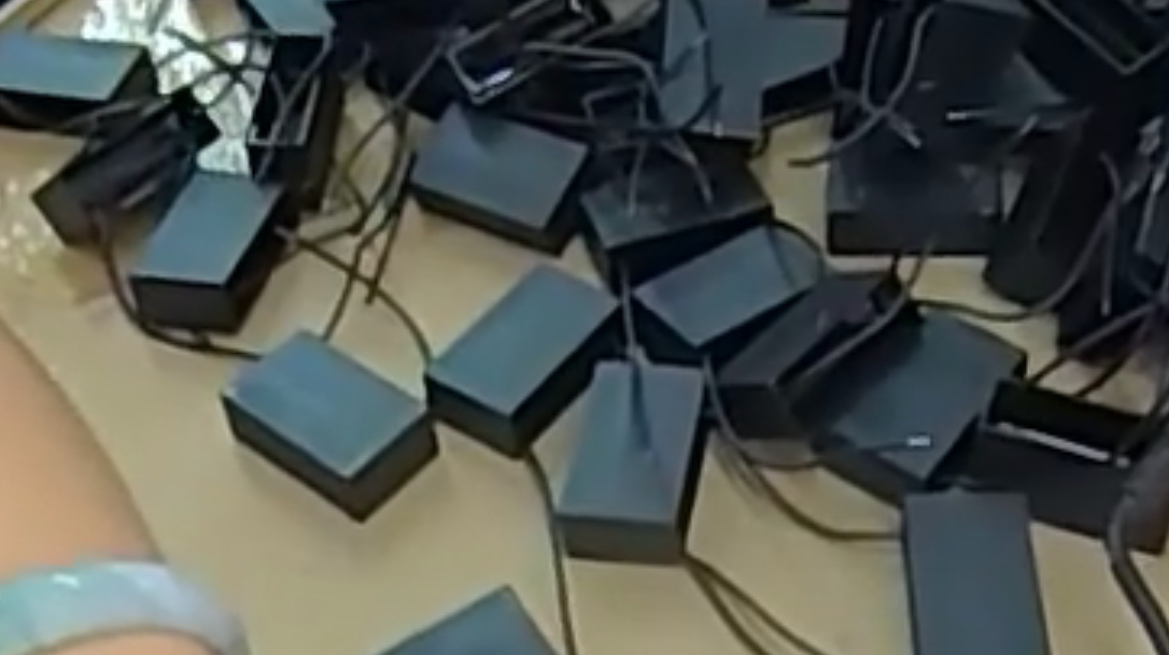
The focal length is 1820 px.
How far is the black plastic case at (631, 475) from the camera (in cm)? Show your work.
Edges: (632, 359), (632, 564)
True span ~ 5.0 cm
Span in pixels = 564 - 359 = 205 px
Distance = focal length * true span / span in pixels = 1820 * 5.0 / 205 = 44.4 cm
